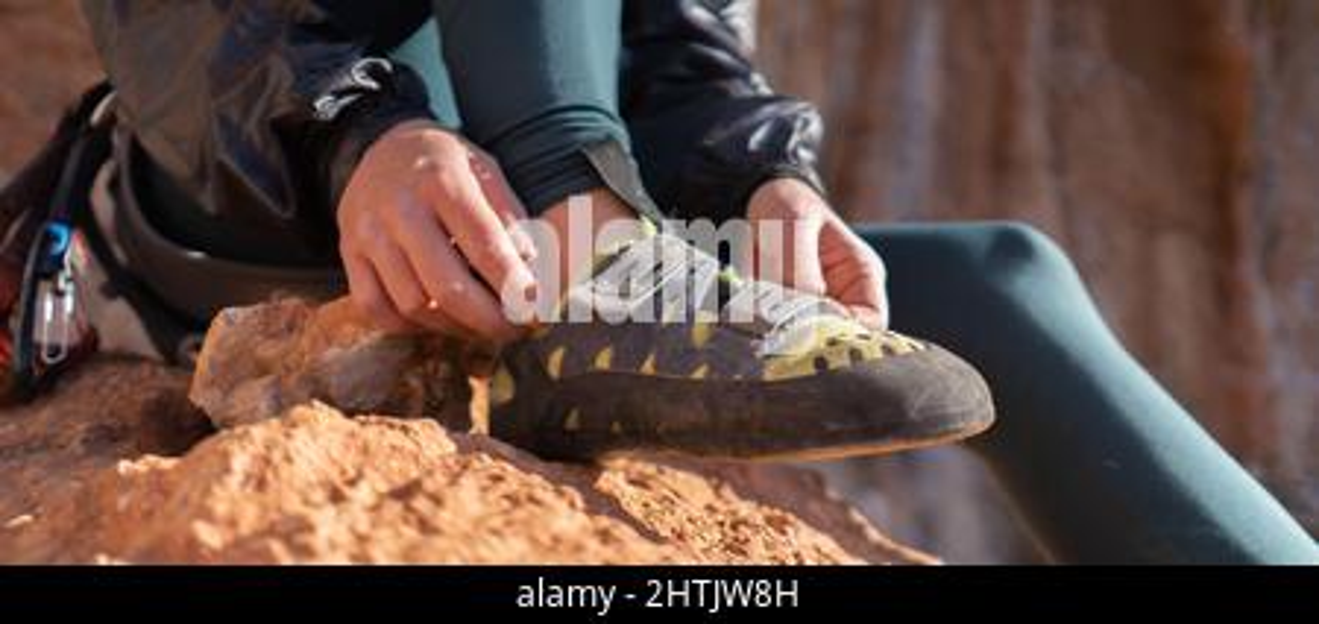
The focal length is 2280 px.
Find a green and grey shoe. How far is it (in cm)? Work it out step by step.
Position in the image: (719, 370)
Edge pixels: (502, 358), (989, 394)
Span in the image = sqrt((989 - 502)**2 + (394 - 358)**2) = 488 px
Actual span ~ 24.0 cm
Depth = focal length * actual span / span in the image = 2280 * 24.0 / 488 = 112.1 cm
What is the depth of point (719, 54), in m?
1.47
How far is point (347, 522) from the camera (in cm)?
101.3
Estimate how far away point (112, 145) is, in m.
1.49
